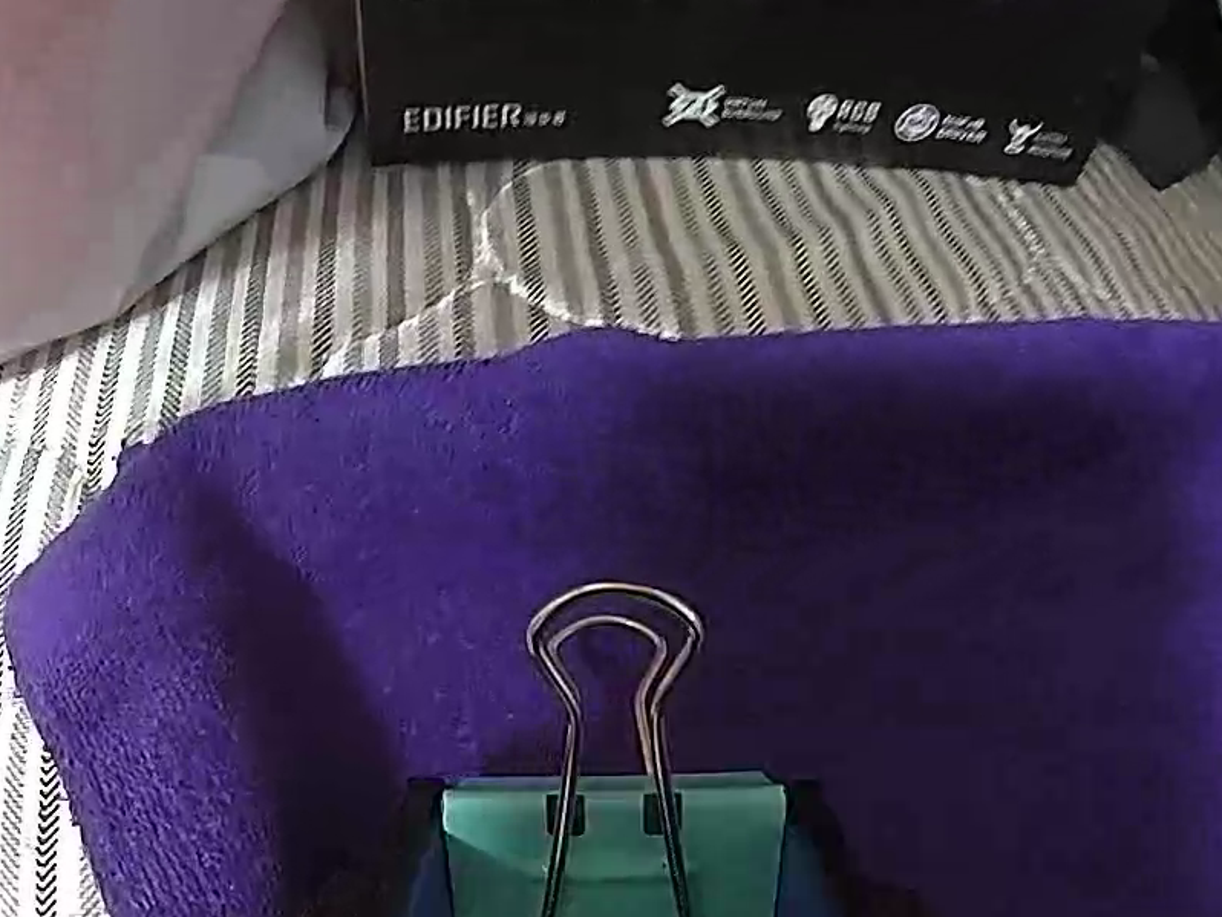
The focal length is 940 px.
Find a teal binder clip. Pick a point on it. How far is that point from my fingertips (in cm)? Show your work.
Where the fingertips would meet: at (610, 809), depth: about 13.1 cm
Teal binder clip: at (665, 867), depth: about 10.7 cm
Ahead = object depth - fingertip depth = 10.7 - 13.1 = -2.4 cm
Right of the fingertips: about 0.7 cm
Down from the fingertips: about 0.1 cm
Straight-line distance = sqrt(ahead^2 + right^2 + down^2) = sqrt((-2.4)^2 + 0.7^2 + 0.1^2) = 2.5 cm
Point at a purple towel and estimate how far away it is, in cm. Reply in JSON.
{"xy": [1072, 617], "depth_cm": 16.3}
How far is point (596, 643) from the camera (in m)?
0.148
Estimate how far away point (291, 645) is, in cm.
13.0
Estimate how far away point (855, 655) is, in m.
0.155
